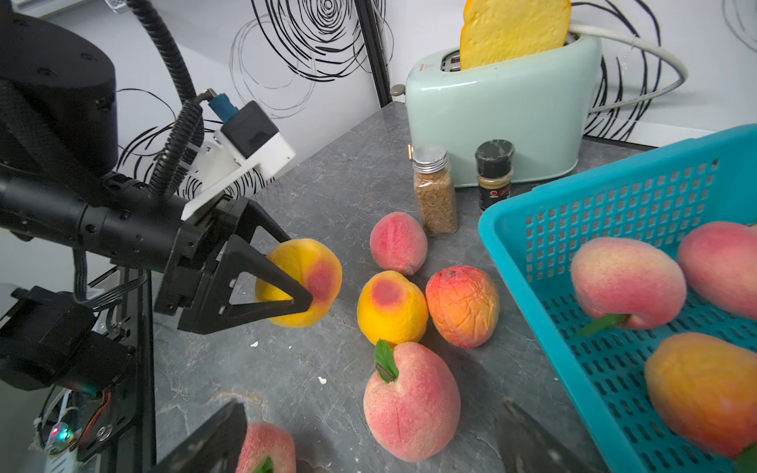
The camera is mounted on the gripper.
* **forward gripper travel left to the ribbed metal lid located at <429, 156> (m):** 0.261
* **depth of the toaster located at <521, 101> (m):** 0.314
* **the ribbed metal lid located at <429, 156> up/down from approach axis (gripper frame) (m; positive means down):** -0.025
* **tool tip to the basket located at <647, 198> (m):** 0.310
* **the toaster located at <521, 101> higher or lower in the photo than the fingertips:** higher
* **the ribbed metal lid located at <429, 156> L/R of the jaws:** right
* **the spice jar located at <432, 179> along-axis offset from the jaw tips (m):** 0.259
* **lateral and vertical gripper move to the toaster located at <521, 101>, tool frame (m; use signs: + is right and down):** [0.177, -0.081]
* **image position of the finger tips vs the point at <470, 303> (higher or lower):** lower
